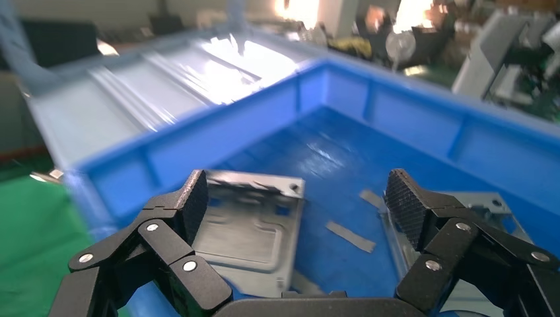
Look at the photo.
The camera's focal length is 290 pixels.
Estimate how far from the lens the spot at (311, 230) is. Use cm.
That's 28.3 centimeters.

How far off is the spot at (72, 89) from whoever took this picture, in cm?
Roughly 50.2 centimeters from the viewpoint.

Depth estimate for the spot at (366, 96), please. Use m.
About 0.405 meters from the camera.

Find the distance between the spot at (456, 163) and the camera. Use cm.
Maybe 35.3 centimeters.

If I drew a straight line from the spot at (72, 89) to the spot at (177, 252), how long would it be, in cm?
Around 55.6 centimeters.

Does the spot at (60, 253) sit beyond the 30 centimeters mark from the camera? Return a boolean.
True

